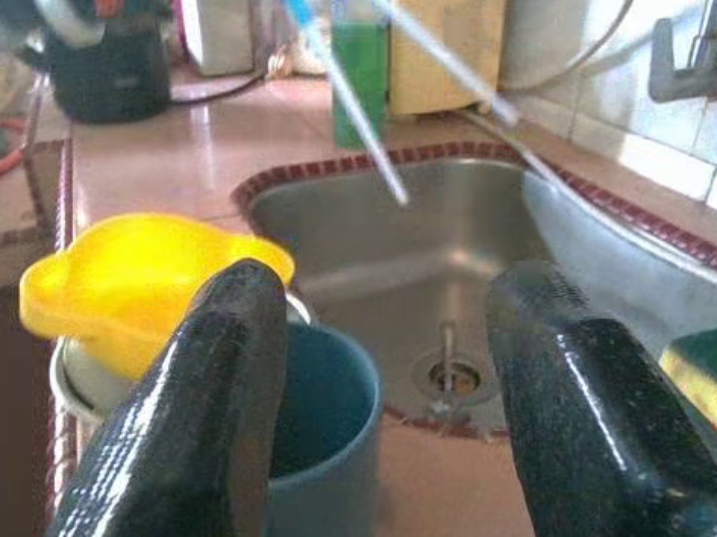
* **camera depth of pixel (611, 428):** 62 mm
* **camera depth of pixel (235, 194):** 591 mm
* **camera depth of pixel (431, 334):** 678 mm
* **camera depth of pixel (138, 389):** 67 mm
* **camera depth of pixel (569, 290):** 87 mm
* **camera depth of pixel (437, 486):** 295 mm
